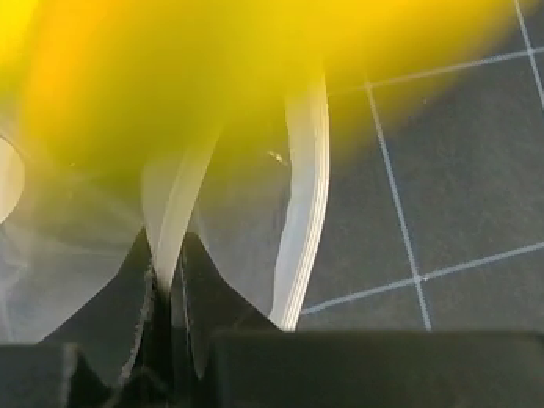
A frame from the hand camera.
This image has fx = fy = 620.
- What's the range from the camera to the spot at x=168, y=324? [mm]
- 95 millimetres
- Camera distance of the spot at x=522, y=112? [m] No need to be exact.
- 0.37 metres
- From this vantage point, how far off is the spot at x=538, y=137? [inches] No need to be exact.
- 15 inches
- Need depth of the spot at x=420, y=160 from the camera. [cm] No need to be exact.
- 35 centimetres
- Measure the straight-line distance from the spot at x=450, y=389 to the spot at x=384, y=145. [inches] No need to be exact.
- 13 inches
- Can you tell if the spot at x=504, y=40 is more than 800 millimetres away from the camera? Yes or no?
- no
